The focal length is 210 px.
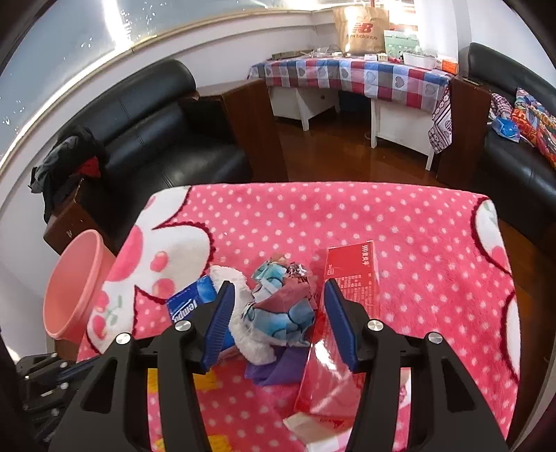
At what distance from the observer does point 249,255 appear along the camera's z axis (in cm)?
22.1

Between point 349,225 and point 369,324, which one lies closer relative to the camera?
point 369,324

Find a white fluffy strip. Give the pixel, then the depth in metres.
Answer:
(240,327), 0.145 metres

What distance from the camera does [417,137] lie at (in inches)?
33.59

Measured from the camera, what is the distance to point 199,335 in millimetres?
71

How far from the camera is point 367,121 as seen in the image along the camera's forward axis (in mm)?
1363

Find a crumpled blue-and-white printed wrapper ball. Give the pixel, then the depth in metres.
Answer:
[278, 309], 0.122 metres

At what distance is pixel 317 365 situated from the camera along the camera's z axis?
103mm

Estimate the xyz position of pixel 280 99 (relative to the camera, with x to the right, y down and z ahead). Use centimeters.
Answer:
(1.2, -93.2, 134.0)

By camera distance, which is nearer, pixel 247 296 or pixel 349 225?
pixel 247 296

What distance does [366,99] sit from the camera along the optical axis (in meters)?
1.421

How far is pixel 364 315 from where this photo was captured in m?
0.082

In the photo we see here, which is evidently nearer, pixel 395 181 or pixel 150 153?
pixel 150 153

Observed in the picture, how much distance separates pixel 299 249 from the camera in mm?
213

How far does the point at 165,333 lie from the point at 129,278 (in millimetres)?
236

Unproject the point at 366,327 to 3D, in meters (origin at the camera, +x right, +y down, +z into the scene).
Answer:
(0.034, 0.038, 0.072)

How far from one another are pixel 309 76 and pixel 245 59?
565 mm

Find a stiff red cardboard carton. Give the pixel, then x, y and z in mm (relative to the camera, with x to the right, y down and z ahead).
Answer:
(325, 364), at (27, 76, 102)

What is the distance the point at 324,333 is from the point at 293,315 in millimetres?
23

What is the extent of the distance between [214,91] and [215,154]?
0.792 ft
